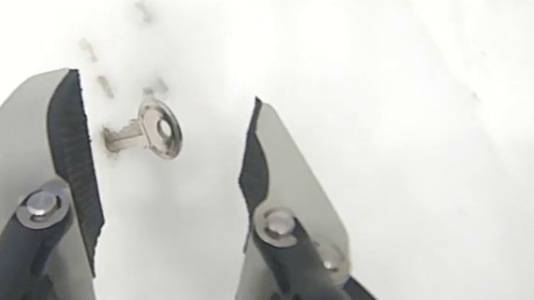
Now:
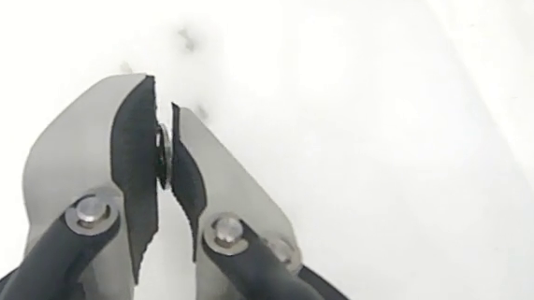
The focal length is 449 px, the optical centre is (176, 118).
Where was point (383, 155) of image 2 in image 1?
[353, 119]
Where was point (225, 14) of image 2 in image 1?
out of view
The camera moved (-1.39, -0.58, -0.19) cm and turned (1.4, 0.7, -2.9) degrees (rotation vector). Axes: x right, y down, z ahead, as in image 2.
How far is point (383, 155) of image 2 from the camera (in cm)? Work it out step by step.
Same point in image 1: (353, 119)
Lens distortion: small
Corrected for the turn = (353, 119) rotated by (-1.4, -0.7, 2.9) degrees = (346, 139)
Shift in x = 346 − 383 = -37 px
Pixels from centre = 346 − 176 = 170 px
Depth = (focal length × move right − pixels from centre × move ahead) ÷ shift = (449 × (-1.39) − 170 × (-0.19)) ÷ (-37) = (-624.11 − (-32.3)) ÷ (-37) = -591.81 ÷ (-37) = 16.0 cm
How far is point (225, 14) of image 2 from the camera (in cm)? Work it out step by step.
Same point in image 1: out of view, so can't triangulate
Estimated depth ≈ 16.1 cm
